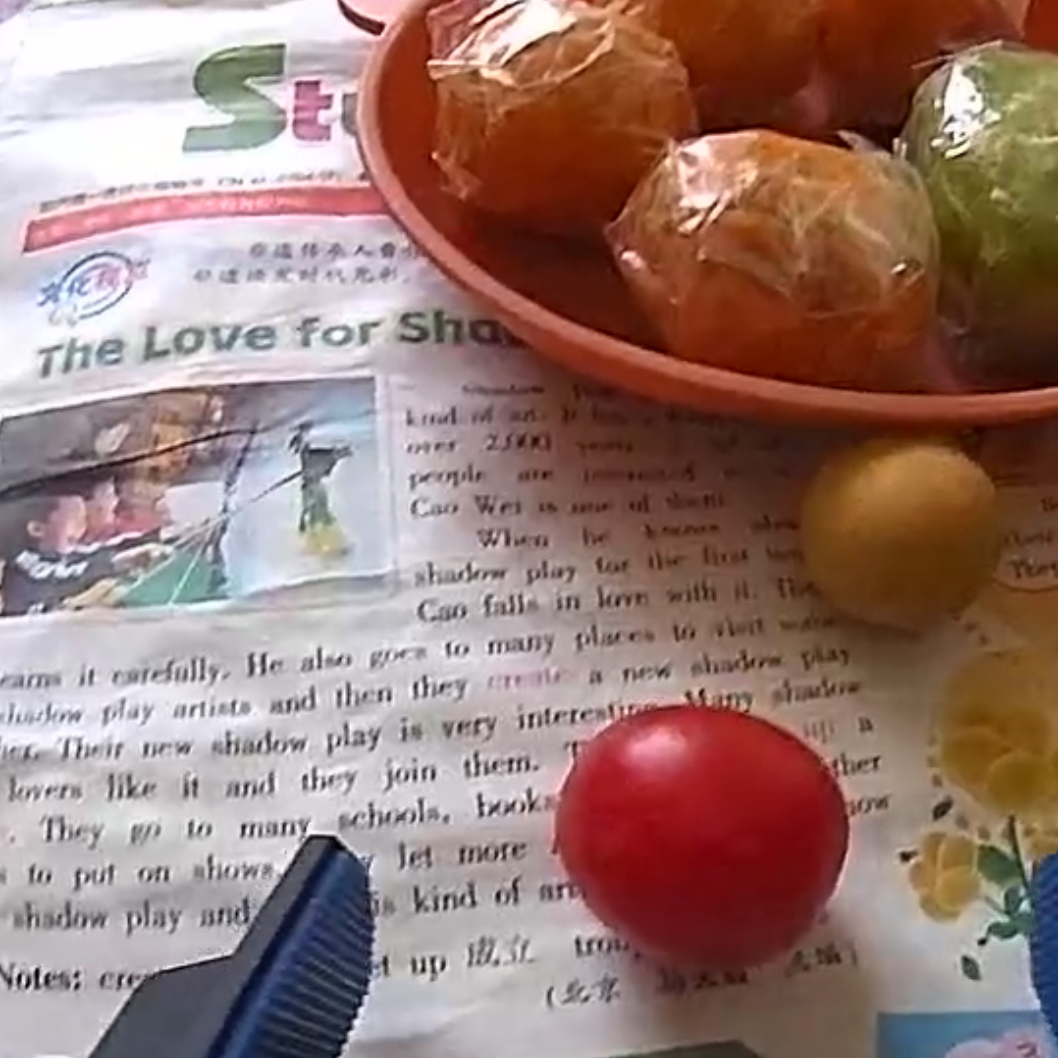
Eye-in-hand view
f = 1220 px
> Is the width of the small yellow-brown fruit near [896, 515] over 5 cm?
no
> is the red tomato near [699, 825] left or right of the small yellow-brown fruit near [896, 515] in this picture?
left
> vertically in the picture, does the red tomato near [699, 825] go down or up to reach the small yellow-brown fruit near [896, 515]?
up
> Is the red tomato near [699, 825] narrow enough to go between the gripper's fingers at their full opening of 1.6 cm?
no
